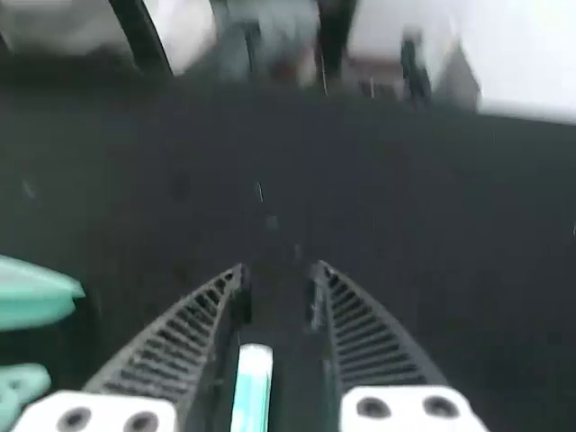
When the stick at (253, 379) and the surface at (15, 167) are compared by distance to the camera, the closer is the stick at (253, 379).
The segment joining the surface at (92, 261) and the stick at (253, 379) has a length of 5 inches.
Taking depth into account, the surface at (489, 297) and the surface at (305, 264) are 5 inches apart.
In this photo, of the surface at (95, 409) and the surface at (92, 261), the more distant one is the surface at (92, 261).
